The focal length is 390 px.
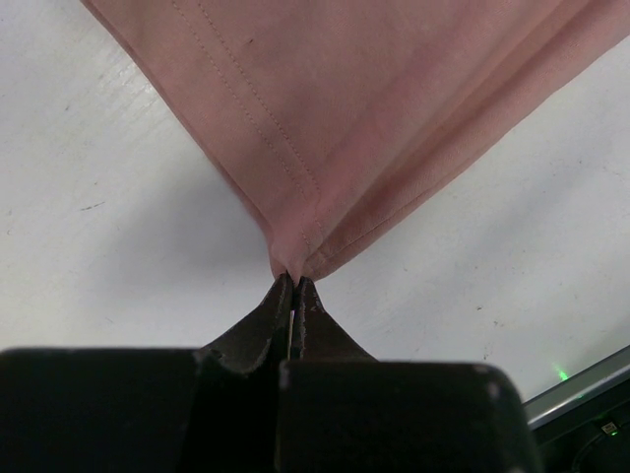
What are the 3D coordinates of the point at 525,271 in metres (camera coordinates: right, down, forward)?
(0.105, 0.016, 0.189)

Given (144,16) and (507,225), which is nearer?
(144,16)

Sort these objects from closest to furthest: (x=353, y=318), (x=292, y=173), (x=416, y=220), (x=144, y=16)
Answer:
(x=144, y=16), (x=292, y=173), (x=416, y=220), (x=353, y=318)

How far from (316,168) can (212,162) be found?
0.040 meters

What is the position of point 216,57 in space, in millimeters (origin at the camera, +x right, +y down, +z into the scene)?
(-33, -61, 129)

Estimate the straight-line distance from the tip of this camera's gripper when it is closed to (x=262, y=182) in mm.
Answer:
42

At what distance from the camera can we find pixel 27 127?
13.5 cm

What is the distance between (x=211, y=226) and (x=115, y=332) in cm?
7.3

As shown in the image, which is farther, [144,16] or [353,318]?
[353,318]

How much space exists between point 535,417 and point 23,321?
0.288 metres

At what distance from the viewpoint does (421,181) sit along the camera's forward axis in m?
0.152

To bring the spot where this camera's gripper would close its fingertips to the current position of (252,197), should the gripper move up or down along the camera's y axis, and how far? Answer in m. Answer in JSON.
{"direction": "up", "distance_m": 0.034}

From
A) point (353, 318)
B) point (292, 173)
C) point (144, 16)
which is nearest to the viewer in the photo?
point (144, 16)

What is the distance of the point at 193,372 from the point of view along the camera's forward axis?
3.5 cm

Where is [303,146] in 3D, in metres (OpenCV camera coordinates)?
(-0.004, -0.035, 0.145)

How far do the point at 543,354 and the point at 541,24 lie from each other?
0.173 m

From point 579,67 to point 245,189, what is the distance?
0.437 ft

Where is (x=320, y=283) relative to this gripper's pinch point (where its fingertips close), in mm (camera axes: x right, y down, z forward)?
(9, 3, 30)

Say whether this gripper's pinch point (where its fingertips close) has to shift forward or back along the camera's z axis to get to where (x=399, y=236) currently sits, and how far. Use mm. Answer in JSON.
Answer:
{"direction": "forward", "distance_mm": 23}

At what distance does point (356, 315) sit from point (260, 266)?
2.18 inches

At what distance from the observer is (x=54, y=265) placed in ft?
0.528

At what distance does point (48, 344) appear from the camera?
17.9cm

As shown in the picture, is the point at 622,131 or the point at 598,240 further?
the point at 598,240

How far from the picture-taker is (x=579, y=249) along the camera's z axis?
0.187 m

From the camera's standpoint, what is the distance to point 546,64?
0.451ft

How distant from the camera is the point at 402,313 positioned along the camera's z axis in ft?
0.635

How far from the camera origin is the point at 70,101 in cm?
13.3
